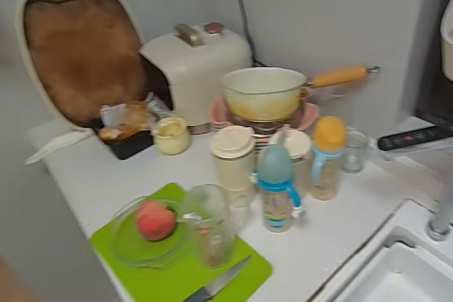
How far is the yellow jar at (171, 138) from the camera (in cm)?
89.3
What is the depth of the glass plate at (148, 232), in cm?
70.1
